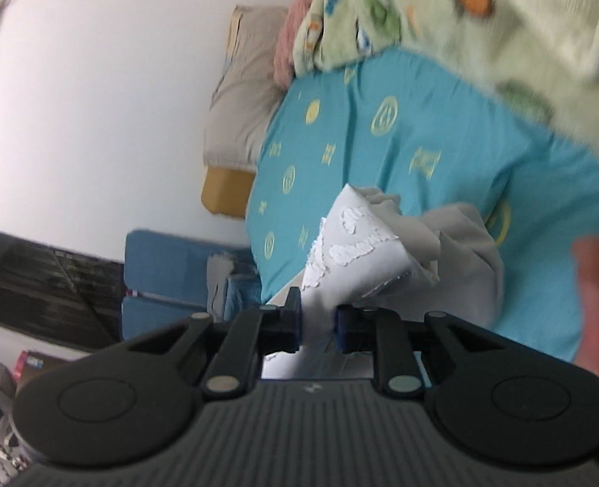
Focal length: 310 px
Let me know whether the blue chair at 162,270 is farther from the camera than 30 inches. Yep.
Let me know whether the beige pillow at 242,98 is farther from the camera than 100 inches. Nope.
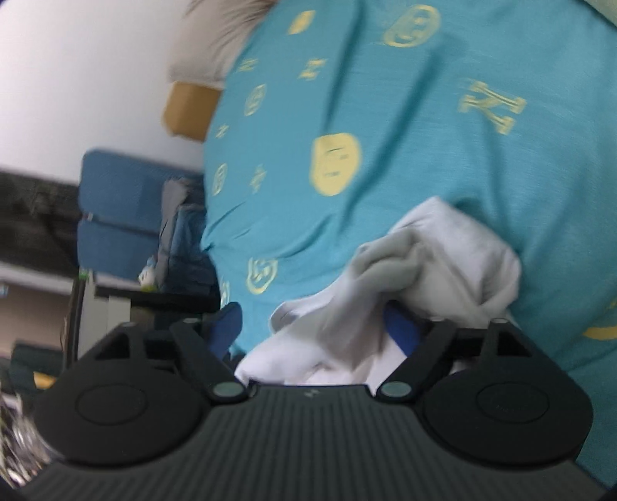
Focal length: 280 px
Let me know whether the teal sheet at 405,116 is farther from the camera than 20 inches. Nope.
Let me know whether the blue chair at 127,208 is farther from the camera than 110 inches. Nope.
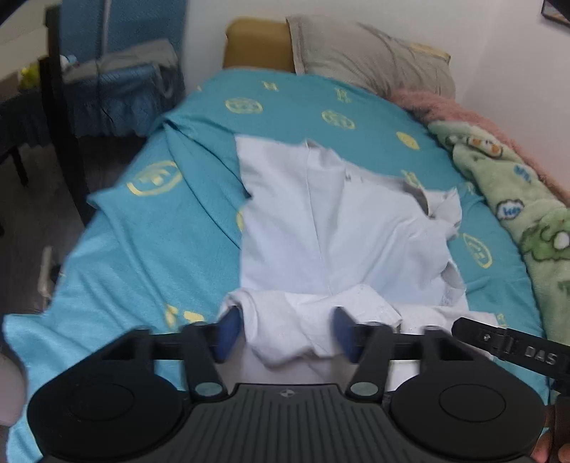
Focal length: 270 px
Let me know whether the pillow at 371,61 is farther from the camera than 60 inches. Nope.
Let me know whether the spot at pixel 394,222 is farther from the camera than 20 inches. Nope.
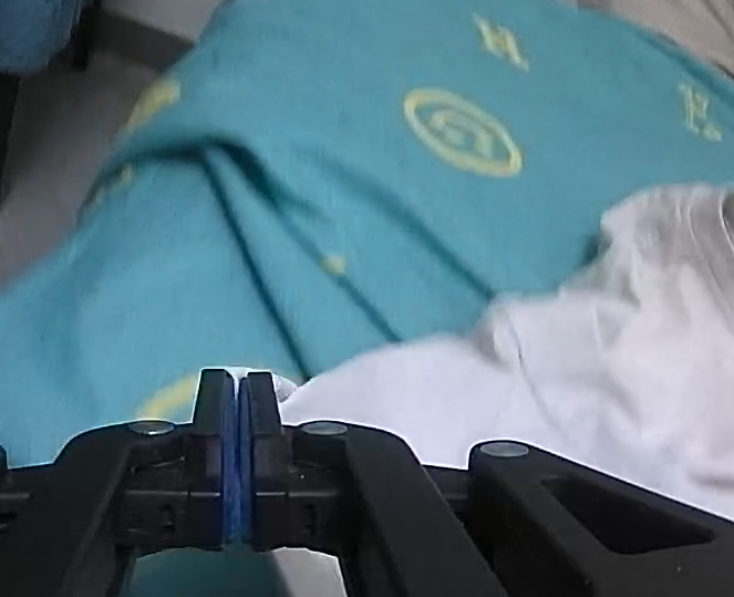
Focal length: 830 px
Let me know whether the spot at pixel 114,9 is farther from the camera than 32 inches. Yep.
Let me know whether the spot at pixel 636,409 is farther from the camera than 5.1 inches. Yep.
